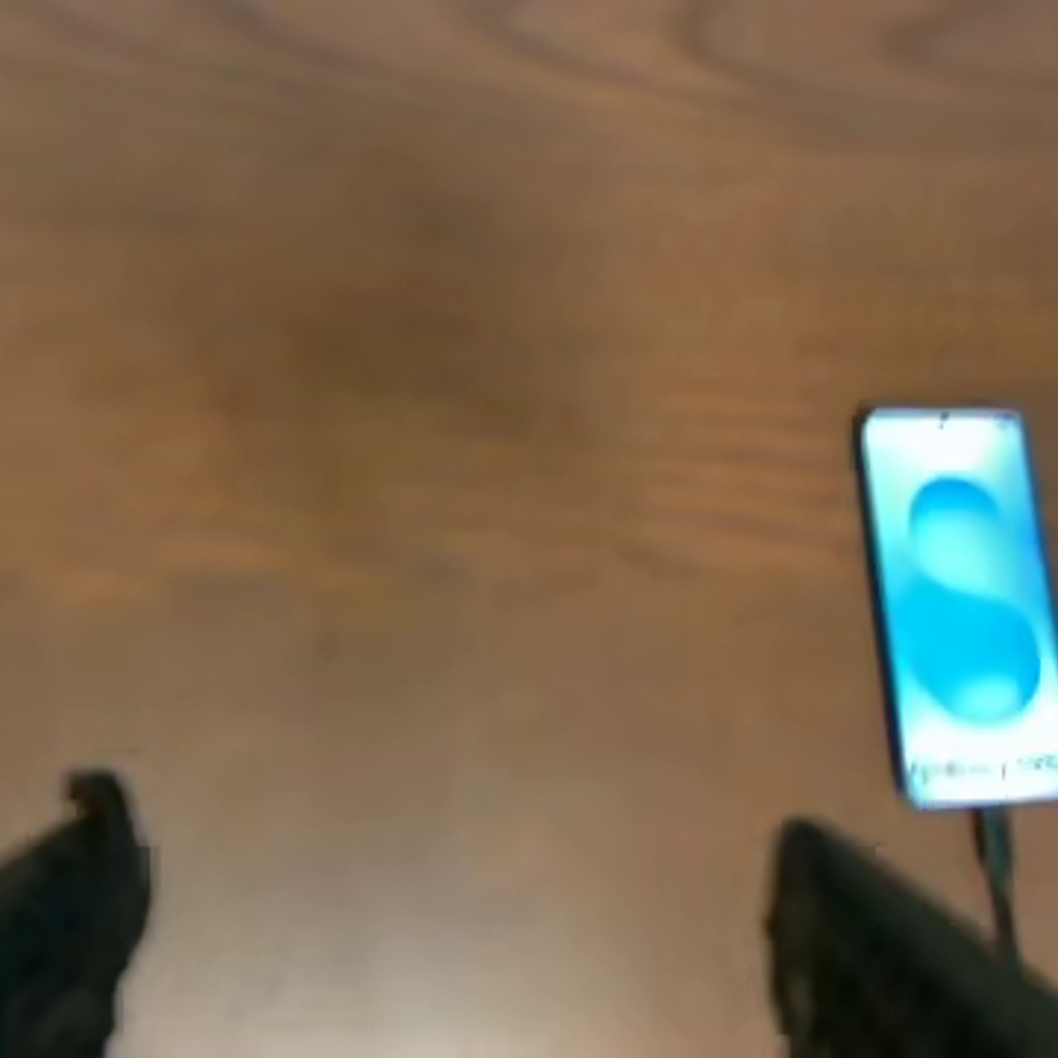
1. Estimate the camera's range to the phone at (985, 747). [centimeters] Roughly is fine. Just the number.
37
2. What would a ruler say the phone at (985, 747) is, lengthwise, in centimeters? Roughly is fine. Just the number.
16
